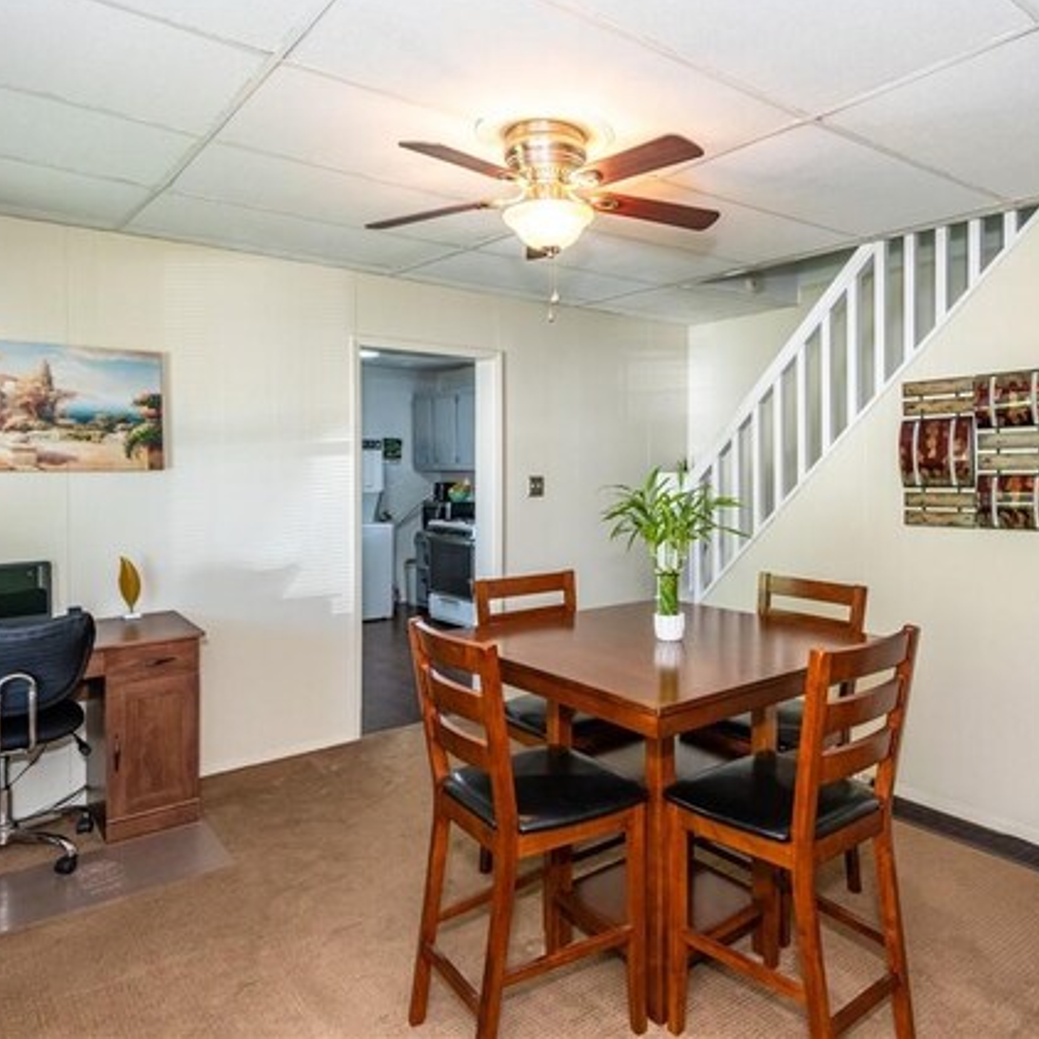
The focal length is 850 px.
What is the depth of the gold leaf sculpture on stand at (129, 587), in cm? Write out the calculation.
Endpoints: (129, 558), (129, 619)
Actual span ≈ 24.9 cm
Apparent span = 619 - 558 = 61 px
Depth = focal length * actual span / apparent span = 850 * 24.9 / 61 = 347.0 cm
